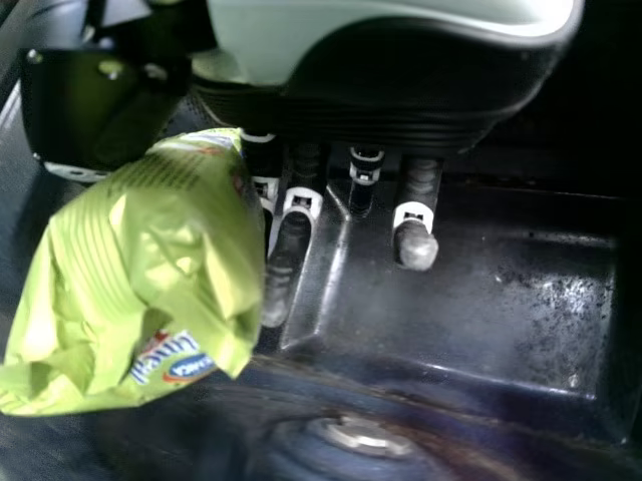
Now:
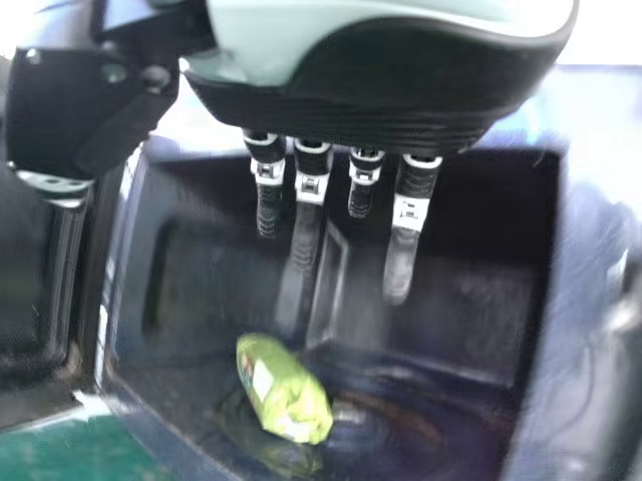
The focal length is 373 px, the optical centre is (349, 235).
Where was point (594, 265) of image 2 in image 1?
out of view
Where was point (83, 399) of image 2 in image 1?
out of view
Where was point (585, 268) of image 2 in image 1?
out of view
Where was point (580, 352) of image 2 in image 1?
out of view
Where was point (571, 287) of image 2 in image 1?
out of view
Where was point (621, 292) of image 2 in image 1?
out of view
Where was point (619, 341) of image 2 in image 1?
out of view
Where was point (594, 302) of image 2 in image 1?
out of view
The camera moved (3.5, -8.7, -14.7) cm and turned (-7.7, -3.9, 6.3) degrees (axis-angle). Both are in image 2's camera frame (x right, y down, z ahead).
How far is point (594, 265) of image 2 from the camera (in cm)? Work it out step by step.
Same point in image 1: out of view, so can't triangulate
Estimated depth ≈ 11.6 cm
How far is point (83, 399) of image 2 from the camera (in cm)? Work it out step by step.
Same point in image 1: out of view, so can't triangulate
Estimated depth ≈ 25.0 cm
